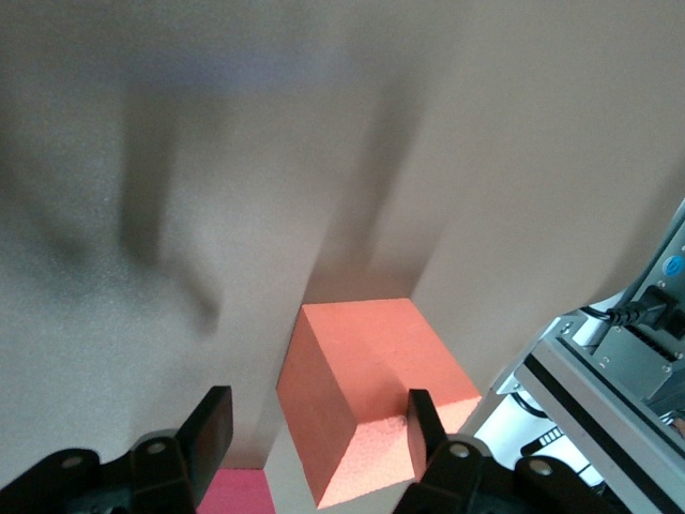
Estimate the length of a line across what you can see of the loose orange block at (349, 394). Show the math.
Physical size ≈ 8.3 cm
Edge pixels: (285, 416), (455, 360)
Size in the image = √((455 - 285)² + (416 - 360)²) = 179 px
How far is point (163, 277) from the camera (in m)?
0.147
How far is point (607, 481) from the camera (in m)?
0.245
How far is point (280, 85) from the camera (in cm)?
12.4
